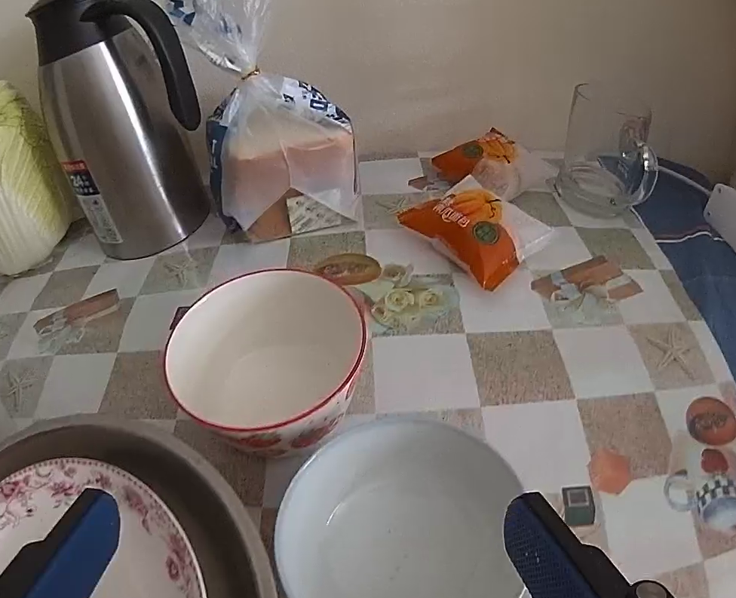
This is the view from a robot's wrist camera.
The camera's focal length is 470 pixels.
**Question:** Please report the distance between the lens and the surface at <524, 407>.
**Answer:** About 27.8 centimeters.

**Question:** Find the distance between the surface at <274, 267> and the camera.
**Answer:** About 38.3 centimeters.

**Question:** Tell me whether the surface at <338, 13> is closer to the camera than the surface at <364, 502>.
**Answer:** Nope.

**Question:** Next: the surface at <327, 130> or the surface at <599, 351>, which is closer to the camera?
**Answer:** The surface at <599, 351>.

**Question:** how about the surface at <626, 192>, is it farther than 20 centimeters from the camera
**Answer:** Yep.

